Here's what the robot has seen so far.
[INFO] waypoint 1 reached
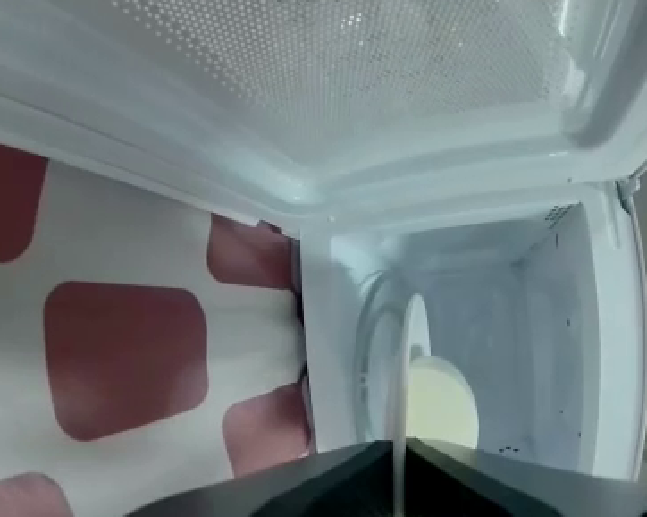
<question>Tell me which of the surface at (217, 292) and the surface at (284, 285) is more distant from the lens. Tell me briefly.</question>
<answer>It's the surface at (284, 285).</answer>
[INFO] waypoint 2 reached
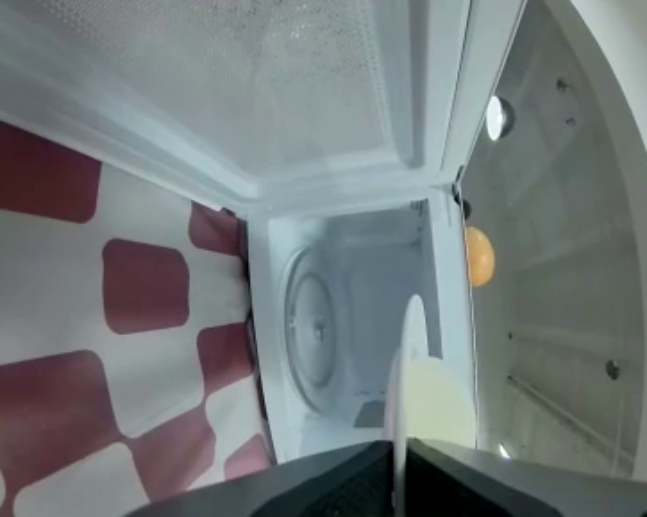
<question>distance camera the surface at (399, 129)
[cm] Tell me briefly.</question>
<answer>Its depth is about 18.2 cm.</answer>
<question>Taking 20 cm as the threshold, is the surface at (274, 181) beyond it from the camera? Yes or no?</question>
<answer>yes</answer>
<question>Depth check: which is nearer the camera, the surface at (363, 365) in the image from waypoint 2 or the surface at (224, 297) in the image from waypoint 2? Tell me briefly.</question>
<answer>The surface at (224, 297) in the image from waypoint 2 is nearer the lens.</answer>
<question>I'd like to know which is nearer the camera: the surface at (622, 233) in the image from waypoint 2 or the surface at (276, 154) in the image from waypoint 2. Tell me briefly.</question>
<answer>The surface at (276, 154) in the image from waypoint 2 is the nearer one.</answer>
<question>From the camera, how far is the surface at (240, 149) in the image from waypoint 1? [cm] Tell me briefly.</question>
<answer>The depth is 13.0 cm.</answer>
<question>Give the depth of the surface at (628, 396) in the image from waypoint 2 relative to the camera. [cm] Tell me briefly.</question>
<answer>I'd say 150.8 cm.</answer>
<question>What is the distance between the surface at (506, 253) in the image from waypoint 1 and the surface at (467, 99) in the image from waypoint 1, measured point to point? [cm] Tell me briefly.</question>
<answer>I get 28.9 cm.</answer>
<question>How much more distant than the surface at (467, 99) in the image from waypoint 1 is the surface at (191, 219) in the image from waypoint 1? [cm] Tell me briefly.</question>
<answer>That's about 7.1 cm.</answer>
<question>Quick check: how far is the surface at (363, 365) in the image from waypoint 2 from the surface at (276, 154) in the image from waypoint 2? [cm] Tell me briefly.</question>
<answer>Straight line: 43.3 cm.</answer>
